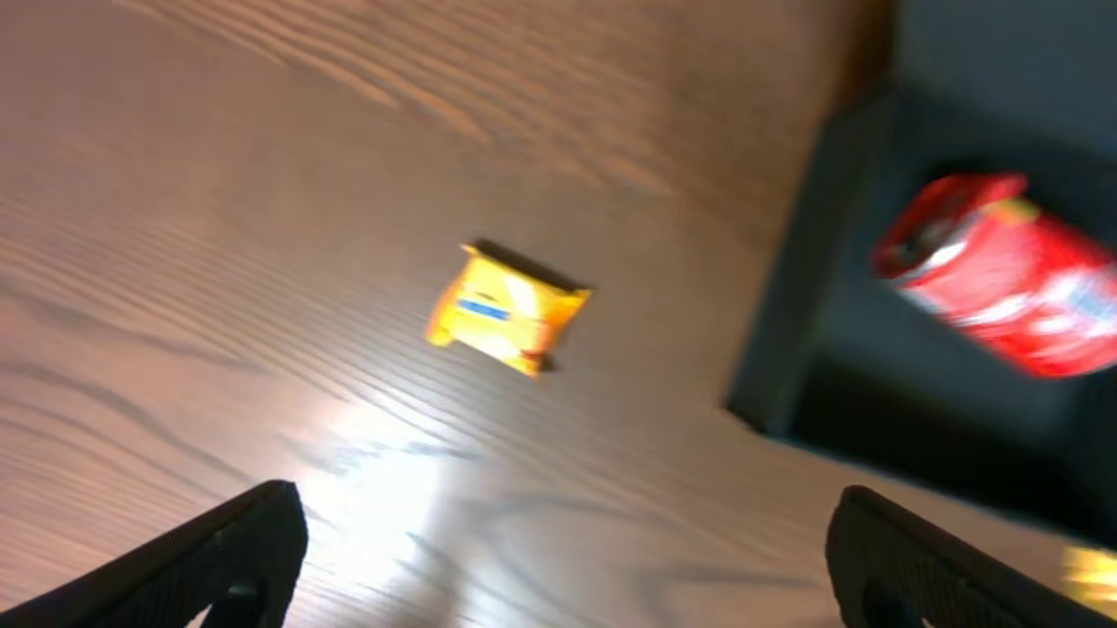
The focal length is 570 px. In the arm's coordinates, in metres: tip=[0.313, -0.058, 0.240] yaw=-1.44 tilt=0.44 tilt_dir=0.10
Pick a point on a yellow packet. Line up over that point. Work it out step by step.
Yellow packet: at (507, 313)
Going straight down, the gripper lands at: (554, 363)
Error right in the image ≈ -0.026 m
Error up in the image ≈ 0.032 m
Image right, in the arm's axes = (cos(yaw), sin(yaw)) = (cos(-1.44), sin(-1.44)) = (0.130, -0.991)
Image up, in the arm's axes = (-sin(yaw), cos(yaw)) = (0.991, 0.130)
Move = error right × image right + error up × image up = -0.026 × (0.130, -0.991) + 0.032 × (0.991, 0.130) = (0.028, 0.030) m
Goal = tip + move = (0.313, -0.058) + (0.028, 0.030) = (0.341, -0.028) m
Distance to move = √(0.028² + 0.030²) = 0.041 m
Already lined up (within 0.02 m)? 0.041 ≥ 0.02, so no
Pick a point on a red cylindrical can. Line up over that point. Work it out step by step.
Red cylindrical can: at (990, 264)
Going straight down, the gripper lands at: (554, 363)
Error right in the image ≈ 0.208 m
Error up in the image ≈ 0.057 m
Image right, in the arm's axes = (cos(yaw), sin(yaw)) = (cos(-1.44), sin(-1.44)) = (0.130, -0.991)
Image up, in the arm's axes = (-sin(yaw), cos(yaw)) = (0.991, 0.130)
Move = error right × image right + error up × image up = 0.208 × (0.130, -0.991) + 0.057 × (0.991, 0.130) = (0.084, -0.199) m
Goal = tip + move = (0.313, -0.058) + (0.084, -0.199) = (0.397, -0.257) m
Distance to move = √(0.084² + (-0.199)²) = 0.216 m
Already lined up (within 0.02 m)? 0.216 ≥ 0.02, so no
